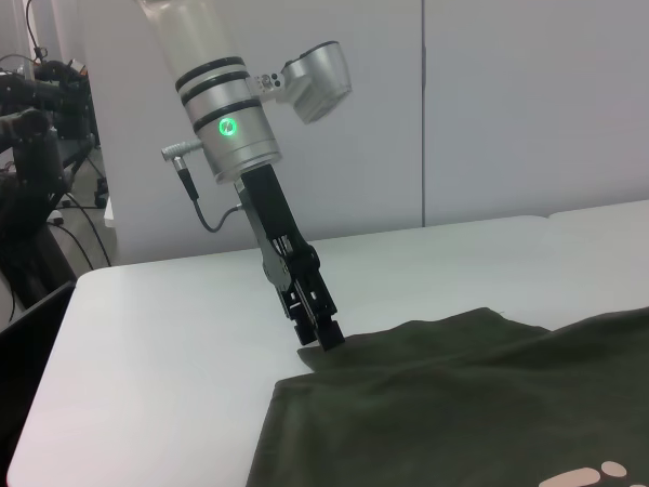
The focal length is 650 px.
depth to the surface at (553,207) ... 36.1 inches
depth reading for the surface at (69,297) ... 28.7 inches
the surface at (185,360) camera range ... 22.1 inches
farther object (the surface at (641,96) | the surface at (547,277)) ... the surface at (641,96)
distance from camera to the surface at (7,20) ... 115.7 inches
